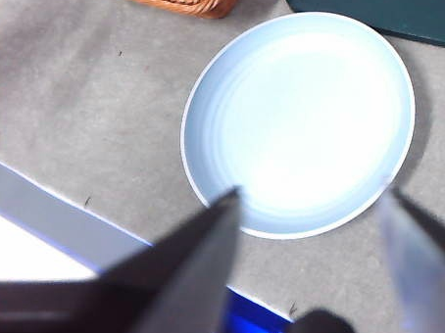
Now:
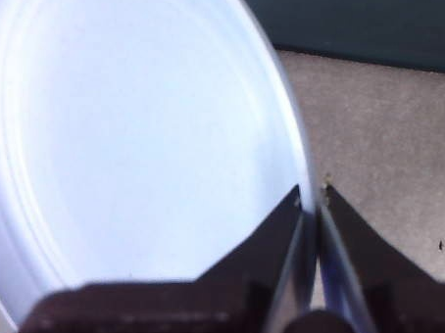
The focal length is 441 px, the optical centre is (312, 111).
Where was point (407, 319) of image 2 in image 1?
on the gripper
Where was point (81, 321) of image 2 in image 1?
on the gripper
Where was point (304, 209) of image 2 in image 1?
on the gripper
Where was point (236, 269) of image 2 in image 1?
on the gripper
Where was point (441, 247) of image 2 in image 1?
out of view
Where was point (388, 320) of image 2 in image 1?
on the gripper
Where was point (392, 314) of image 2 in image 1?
on the gripper
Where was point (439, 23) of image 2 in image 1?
out of view
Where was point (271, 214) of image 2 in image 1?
on the gripper
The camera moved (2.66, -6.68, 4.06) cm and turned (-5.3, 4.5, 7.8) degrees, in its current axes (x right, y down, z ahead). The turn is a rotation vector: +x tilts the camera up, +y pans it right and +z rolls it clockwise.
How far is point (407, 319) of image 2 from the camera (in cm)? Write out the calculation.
Same point in image 1: it moves with the camera, so can't triangulate
Estimated depth ~ 5.3 cm
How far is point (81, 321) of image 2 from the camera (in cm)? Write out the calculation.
Same point in image 1: it moves with the camera, so can't triangulate
Estimated depth ~ 5.3 cm
